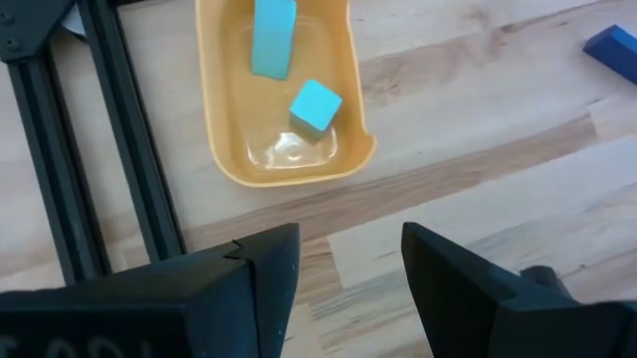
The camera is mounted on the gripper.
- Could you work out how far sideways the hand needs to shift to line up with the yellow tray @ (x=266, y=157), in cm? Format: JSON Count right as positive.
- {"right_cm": -5.4}
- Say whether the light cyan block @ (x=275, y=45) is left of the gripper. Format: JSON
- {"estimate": true}
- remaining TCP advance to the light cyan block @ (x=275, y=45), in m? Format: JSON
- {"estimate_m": 0.167}
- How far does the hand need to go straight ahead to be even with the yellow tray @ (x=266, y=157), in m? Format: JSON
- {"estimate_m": 0.149}
